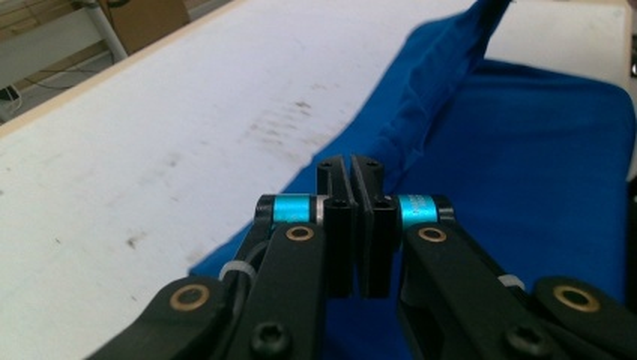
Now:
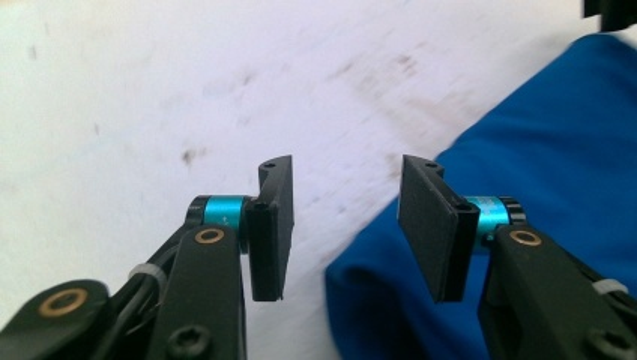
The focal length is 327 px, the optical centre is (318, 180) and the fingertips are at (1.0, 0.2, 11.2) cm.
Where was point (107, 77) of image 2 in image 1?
[61, 195]
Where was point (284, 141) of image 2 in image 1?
[209, 206]
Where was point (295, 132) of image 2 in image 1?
[217, 196]
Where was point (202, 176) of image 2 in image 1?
[144, 254]
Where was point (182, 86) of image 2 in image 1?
[122, 184]
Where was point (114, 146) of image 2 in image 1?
[74, 250]
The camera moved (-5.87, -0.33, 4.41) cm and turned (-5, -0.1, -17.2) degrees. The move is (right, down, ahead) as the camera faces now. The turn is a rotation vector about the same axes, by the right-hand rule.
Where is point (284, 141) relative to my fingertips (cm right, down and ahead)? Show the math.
In image 1: (209, 206)
Lens distortion: small
With the camera's turn undone = (209, 206) rotated by (5, 0.1, 17.2) degrees = (211, 145)
Parallax in x = 211 - 284 = -73 px
Pixels from centre = 211 - 318 = -107 px
Depth = (focal length * move right - pixels from centre * move ahead) / parallax = (327 * (-5.87) - (-107) * 4.41) / (-73) = (-1919.49 - (-471.87)) / (-73) = -1447.62 / (-73) = 19.8 cm
Right of the camera = (x - centre x) * depth / focal length = (284 - 318) * 19.8 / 327 = -2.1 cm
Down from the camera = (y - centre y) * depth / focal length = (141 - 180) * 19.8 / 327 = -2.4 cm
From the fingertips = (right, down, depth) - fingertips = (-2.1, -2.4, 19.8) - (1.0, 0.2, 11.2) = (-3.1, -2.6, 8.6) cm
Would closing now pinch that exact spot? no
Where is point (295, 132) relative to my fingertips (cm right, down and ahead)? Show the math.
In image 1: (217, 196)
Lens distortion: small
With the camera's turn undone = (217, 196) rotated by (5, 0.1, 17.2) degrees = (221, 137)
Parallax in x = 221 - 295 = -74 px
Pixels from centre = 221 - 318 = -97 px
Depth = (focal length * move right - pixels from centre * move ahead) / parallax = (327 * (-5.87) - (-97) * 4.41) / (-74) = (-1919.49 - (-427.77)) / (-74) = -1491.72 / (-74) = 20.2 cm
Right of the camera = (x - centre x) * depth / focal length = (295 - 318) * 20.2 / 327 = -1.4 cm
Down from the camera = (y - centre y) * depth / focal length = (132 - 180) * 20.2 / 327 = -3.0 cm
From the fingertips = (right, down, depth) - fingertips = (-1.4, -3.0, 20.2) - (1.0, 0.2, 11.2) = (-2.4, -3.2, 9.0) cm
Would closing now pinch that exact spot? no
